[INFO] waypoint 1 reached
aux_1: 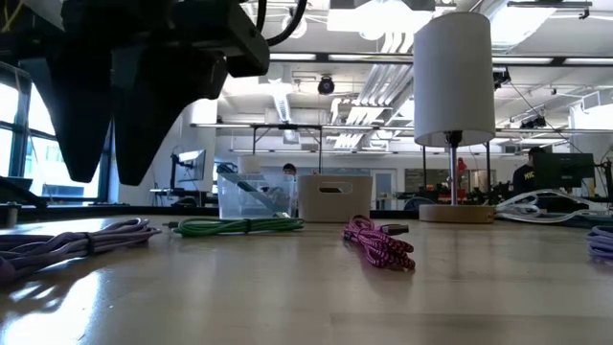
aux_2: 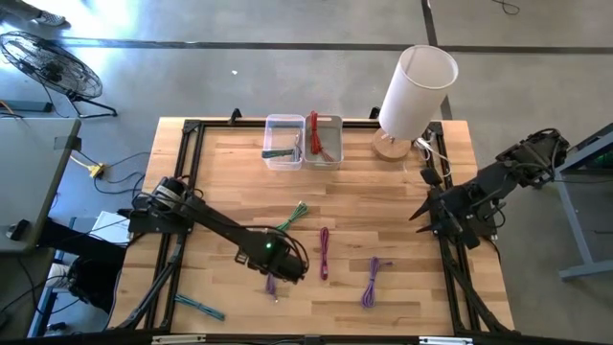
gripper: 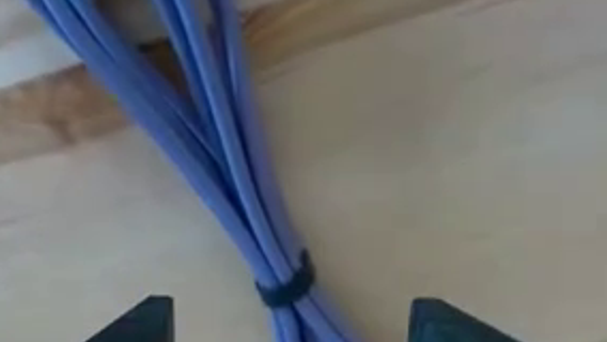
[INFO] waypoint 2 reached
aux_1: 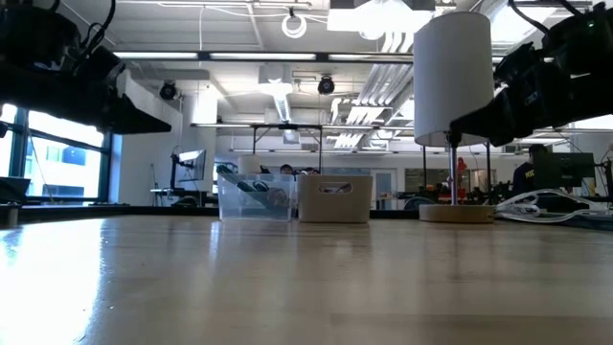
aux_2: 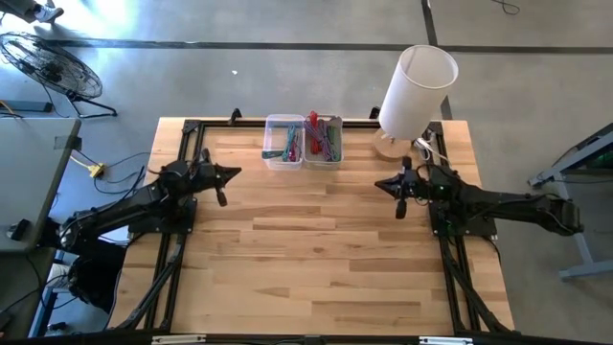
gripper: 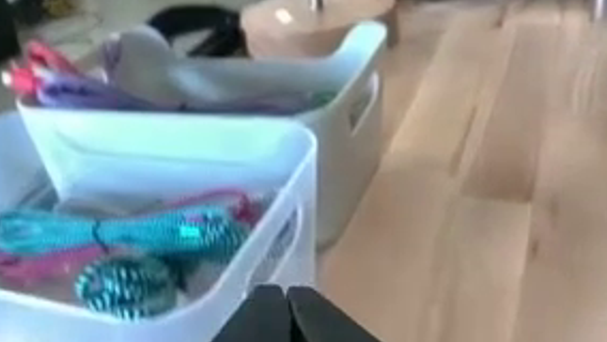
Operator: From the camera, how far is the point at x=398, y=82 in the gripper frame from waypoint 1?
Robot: ~14.0 centimetres
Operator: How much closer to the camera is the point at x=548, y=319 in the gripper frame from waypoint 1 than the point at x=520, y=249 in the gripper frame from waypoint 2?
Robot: 19.5 centimetres
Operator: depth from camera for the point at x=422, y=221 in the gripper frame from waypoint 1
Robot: ~15.1 centimetres
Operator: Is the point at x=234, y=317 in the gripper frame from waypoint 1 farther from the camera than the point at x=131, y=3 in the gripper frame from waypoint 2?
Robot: no
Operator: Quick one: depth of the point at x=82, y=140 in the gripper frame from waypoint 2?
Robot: ~36.9 centimetres
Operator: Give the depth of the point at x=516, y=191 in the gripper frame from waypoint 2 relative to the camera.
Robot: ~40.5 centimetres
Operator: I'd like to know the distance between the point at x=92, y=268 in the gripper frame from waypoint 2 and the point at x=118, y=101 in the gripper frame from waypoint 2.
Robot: ~19.3 centimetres
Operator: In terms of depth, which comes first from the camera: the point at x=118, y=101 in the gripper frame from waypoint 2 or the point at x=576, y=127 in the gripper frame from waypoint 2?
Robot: the point at x=118, y=101 in the gripper frame from waypoint 2
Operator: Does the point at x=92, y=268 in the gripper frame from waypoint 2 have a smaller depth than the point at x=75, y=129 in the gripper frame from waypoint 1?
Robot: no
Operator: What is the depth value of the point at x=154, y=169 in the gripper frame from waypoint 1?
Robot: ~14.3 centimetres
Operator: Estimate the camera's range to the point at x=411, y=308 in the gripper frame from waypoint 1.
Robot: ~9.7 centimetres
